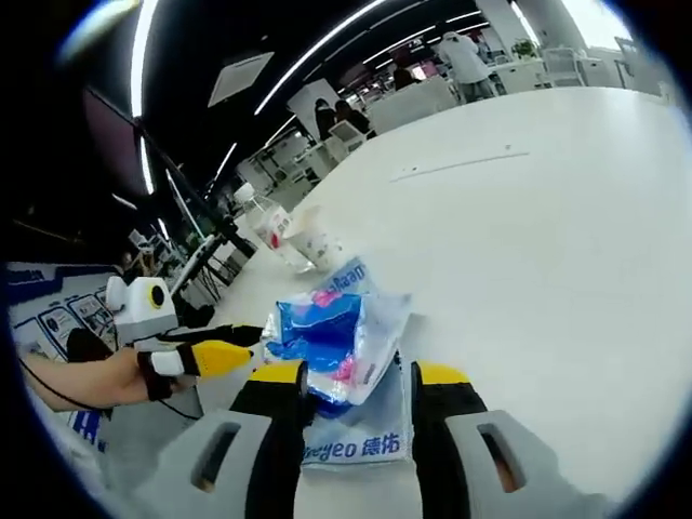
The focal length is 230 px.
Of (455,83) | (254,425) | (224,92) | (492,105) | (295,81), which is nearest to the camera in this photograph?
(254,425)

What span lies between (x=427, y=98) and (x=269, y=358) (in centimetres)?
114.2

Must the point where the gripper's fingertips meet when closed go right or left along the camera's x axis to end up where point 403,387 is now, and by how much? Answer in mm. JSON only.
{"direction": "right", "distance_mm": 23}

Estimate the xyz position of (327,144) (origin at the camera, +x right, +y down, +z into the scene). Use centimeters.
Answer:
(-45.7, -184.6, 318.0)

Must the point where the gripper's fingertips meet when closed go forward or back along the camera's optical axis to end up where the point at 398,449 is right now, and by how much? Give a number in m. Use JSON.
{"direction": "back", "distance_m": 0.022}

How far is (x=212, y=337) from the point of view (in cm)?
20.2

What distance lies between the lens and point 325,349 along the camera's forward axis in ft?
0.565

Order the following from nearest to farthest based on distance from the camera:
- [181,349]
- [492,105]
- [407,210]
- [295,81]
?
[181,349] < [407,210] < [492,105] < [295,81]

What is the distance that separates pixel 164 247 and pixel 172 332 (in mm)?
5000

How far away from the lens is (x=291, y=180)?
4.610 metres

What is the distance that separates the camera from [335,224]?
0.458 meters

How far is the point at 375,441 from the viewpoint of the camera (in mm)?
119

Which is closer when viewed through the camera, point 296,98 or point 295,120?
point 296,98

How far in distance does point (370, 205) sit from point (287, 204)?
14.982ft

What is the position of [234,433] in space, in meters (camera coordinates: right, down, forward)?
(-0.036, 0.051, 0.046)

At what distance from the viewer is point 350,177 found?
2.187 ft

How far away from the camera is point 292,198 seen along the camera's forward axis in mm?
4595

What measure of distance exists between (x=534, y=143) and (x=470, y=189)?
17.9cm

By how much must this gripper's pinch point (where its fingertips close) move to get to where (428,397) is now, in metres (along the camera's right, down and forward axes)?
(0.017, -0.003, -0.053)

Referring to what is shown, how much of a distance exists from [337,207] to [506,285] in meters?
0.435

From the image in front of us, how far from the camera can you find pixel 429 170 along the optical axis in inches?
15.52

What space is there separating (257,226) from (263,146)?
561.3cm

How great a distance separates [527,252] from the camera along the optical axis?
0.165 m

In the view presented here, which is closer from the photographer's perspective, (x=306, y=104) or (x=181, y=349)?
(x=181, y=349)

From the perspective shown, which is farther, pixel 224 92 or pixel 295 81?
pixel 295 81

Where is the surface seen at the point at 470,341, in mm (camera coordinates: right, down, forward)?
(86, 59, 149)

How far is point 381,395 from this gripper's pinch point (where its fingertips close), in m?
0.051
